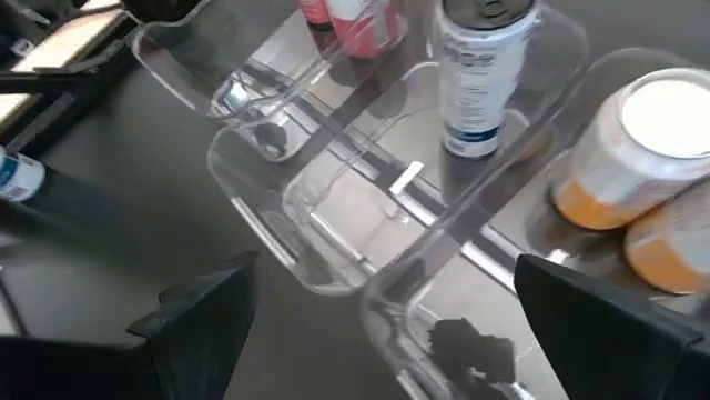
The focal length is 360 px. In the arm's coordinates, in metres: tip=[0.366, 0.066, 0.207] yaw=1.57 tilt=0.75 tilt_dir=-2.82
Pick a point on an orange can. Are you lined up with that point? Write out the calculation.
Orange can: at (639, 156)
Spot straight below the gripper: (440, 306)
Gap right in the image ~ 0.119 m
Gap up in the image ~ 0.070 m
Image right, in the arm's axes = (cos(yaw), sin(yaw)) = (cos(1.57), sin(1.57)) = (0.001, 1.000)
Image up, in the arm's axes = (-sin(yaw), cos(yaw)) = (-1.000, 0.001)
Move = gap right * image right + gap up * image up = 0.119 * (0.001, 1.000) + 0.070 * (-1.000, 0.001) = (-0.070, 0.119) m
Target = tip + move = (0.366, 0.066) + (-0.070, 0.119) = (0.296, 0.185) m
Distance to move = sqrt((-0.070)**2 + 0.119**2) = 0.138 m
Lined up (within 0.02 m)? 0.138 >= 0.02, so no
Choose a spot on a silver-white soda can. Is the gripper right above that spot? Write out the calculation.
Silver-white soda can: at (484, 27)
Spot straight below the gripper: (440, 306)
Gap right in the image ~ 0.045 m
Gap up in the image ~ 0.139 m
Image right, in the arm's axes = (cos(yaw), sin(yaw)) = (cos(1.57), sin(1.57)) = (0.001, 1.000)
Image up, in the arm's axes = (-sin(yaw), cos(yaw)) = (-1.000, 0.001)
Move = gap right * image right + gap up * image up = 0.045 * (0.001, 1.000) + 0.139 * (-1.000, 0.001) = (-0.139, 0.045) m
Target = tip + move = (0.366, 0.066) + (-0.139, 0.045) = (0.227, 0.111) m
Distance to move = sqrt((-0.139)**2 + 0.045**2) = 0.146 m
Lined up (within 0.02 m)? 0.146 >= 0.02, so no
